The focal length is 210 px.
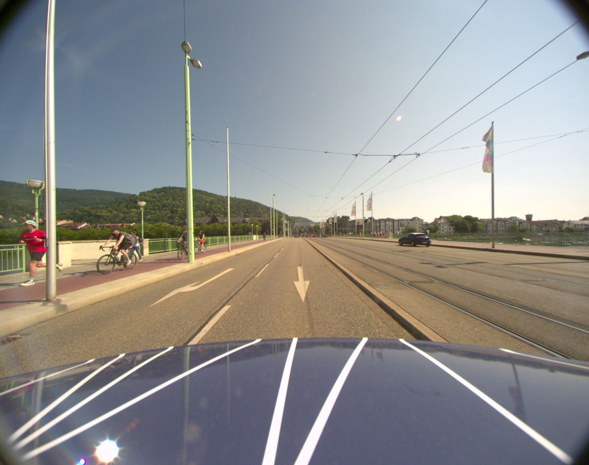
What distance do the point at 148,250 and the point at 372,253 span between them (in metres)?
15.1

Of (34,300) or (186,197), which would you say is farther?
(186,197)

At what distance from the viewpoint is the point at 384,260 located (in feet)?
35.9

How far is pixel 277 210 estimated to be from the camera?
55.1 meters

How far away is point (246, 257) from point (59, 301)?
34.3ft

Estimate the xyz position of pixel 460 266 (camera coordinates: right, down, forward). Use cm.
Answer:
(695, 134, 874)

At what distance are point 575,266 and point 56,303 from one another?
18.7m

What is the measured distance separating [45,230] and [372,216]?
144 ft

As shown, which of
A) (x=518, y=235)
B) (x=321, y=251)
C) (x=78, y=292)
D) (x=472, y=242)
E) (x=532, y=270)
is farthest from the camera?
(x=472, y=242)

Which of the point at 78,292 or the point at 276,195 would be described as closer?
the point at 78,292

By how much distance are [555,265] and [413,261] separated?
19.7ft

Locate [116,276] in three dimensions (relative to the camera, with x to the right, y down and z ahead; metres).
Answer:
(-6.58, 1.54, 7.57)

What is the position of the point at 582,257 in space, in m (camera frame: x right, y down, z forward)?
(15.25, 1.19, 11.00)

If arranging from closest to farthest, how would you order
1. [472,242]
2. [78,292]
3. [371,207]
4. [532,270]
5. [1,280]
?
[78,292], [1,280], [532,270], [472,242], [371,207]

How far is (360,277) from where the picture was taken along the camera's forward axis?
705cm

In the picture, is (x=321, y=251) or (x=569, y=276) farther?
(x=321, y=251)

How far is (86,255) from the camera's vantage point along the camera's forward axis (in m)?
11.1

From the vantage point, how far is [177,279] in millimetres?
8058

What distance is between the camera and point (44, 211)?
4.45m

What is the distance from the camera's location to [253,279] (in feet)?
25.2

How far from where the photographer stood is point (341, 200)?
930 inches

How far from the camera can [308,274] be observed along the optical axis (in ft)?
26.7

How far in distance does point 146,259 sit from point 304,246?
1535 cm
